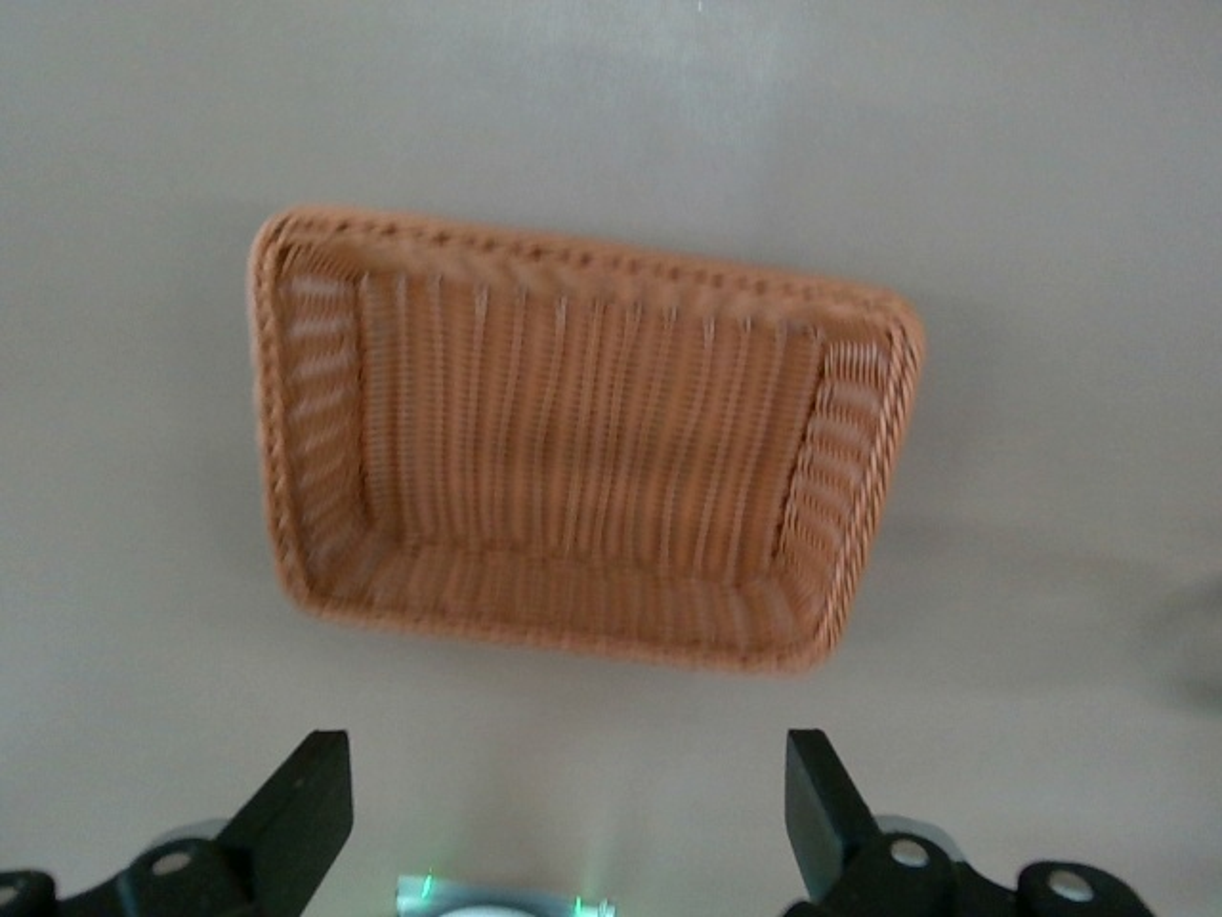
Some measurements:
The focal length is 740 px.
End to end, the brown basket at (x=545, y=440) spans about 33.9 cm.
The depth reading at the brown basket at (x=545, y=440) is 46.0 cm.
